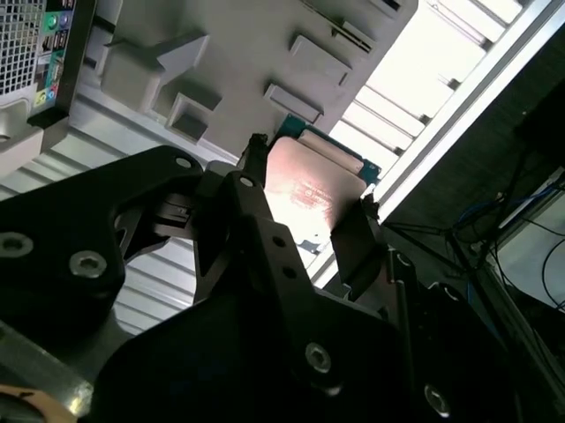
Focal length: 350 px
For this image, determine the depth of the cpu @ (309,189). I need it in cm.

I'd estimate 14.4 cm.

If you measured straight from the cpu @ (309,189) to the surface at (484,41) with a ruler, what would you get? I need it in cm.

Looks like 27.2 cm.

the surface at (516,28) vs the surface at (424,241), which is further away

The surface at (424,241) is further away.

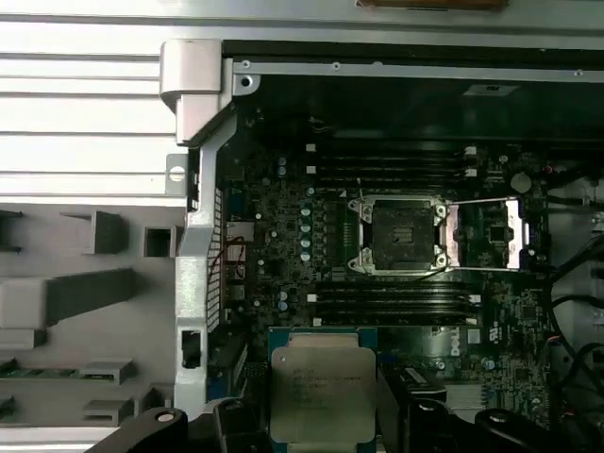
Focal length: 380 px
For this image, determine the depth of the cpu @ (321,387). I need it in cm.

I'd estimate 15.0 cm.

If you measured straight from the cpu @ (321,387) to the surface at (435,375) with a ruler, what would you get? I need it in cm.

Looks like 24.3 cm.

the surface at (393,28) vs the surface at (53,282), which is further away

The surface at (393,28) is further away.

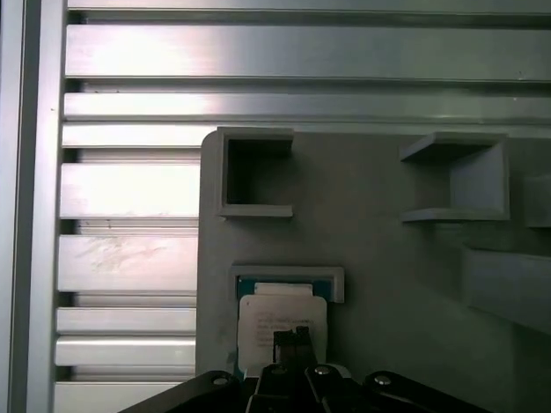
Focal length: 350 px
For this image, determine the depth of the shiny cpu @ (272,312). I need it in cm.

I'd estimate 16.9 cm.

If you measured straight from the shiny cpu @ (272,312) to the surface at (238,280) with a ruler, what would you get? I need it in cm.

Looks like 2.3 cm.

